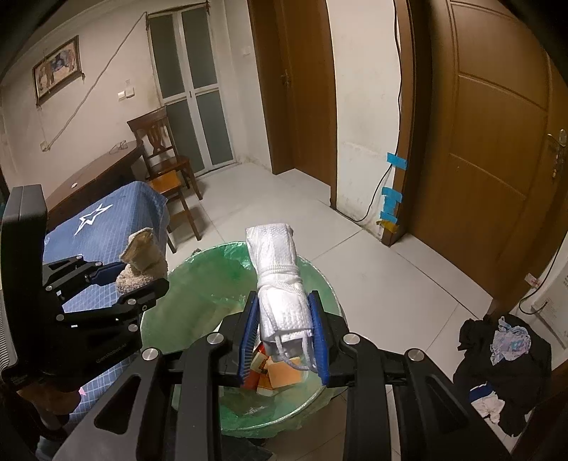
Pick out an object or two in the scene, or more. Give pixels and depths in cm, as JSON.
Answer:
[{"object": "orange cartons", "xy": [280, 378], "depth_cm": 26.4}]

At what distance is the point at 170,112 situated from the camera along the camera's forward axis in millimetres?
1794

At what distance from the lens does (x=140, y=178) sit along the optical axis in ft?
6.024

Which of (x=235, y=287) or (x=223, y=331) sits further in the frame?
(x=235, y=287)

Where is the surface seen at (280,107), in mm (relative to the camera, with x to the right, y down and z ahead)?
(-30, -1241, 1749)

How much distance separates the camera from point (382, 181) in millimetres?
1078

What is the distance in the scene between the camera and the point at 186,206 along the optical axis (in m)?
1.400

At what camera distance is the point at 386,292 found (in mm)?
1019

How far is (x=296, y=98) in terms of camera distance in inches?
62.89

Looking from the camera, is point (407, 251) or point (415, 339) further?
point (407, 251)

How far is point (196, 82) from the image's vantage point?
1748 mm

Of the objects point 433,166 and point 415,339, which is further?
point 433,166

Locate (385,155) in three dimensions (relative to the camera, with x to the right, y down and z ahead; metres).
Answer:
(0.530, -0.445, 0.979)

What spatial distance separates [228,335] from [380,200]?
4.111ft

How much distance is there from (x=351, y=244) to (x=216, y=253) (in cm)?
113.2

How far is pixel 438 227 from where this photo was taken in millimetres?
1071

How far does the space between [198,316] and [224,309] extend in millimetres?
40

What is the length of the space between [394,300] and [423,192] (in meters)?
0.651
